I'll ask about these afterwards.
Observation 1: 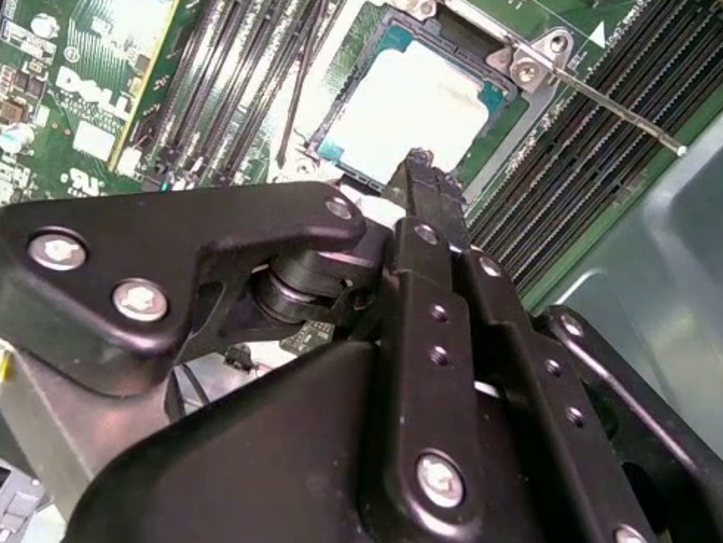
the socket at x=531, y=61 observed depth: 18.3 centimetres
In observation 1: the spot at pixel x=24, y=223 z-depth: 7.2 centimetres
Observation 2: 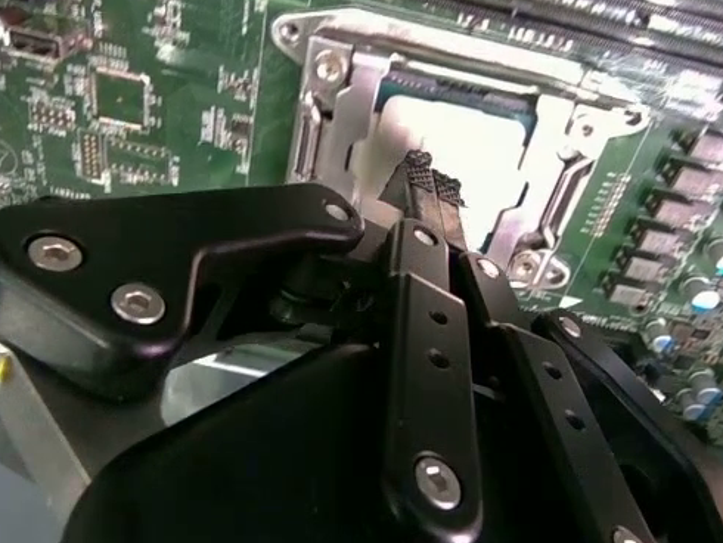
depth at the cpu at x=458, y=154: 15.7 centimetres
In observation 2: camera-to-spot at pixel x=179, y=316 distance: 7.3 centimetres
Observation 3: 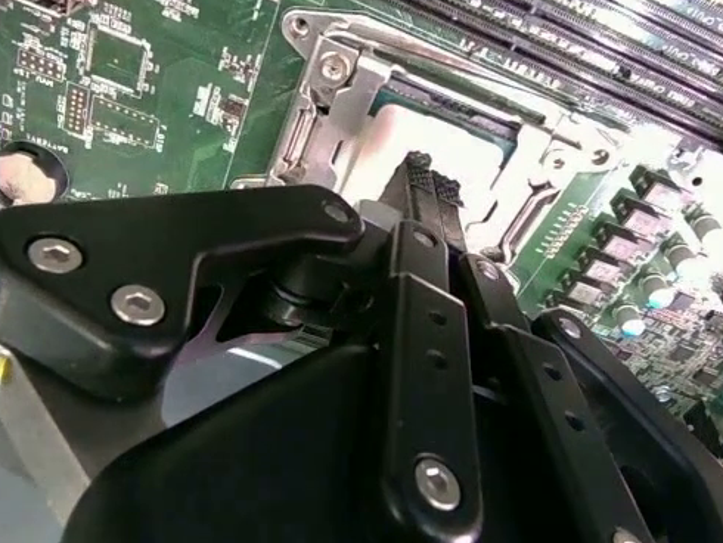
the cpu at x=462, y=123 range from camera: 16.2 centimetres
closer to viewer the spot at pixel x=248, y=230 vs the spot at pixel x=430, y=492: the spot at pixel x=430, y=492
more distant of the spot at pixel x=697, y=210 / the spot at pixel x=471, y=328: the spot at pixel x=697, y=210
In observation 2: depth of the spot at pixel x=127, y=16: 15.1 centimetres
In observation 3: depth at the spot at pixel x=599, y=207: 18.1 centimetres
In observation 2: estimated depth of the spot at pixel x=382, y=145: 15.8 centimetres
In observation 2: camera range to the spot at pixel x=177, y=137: 17.0 centimetres
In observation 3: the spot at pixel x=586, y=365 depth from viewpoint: 11.0 centimetres
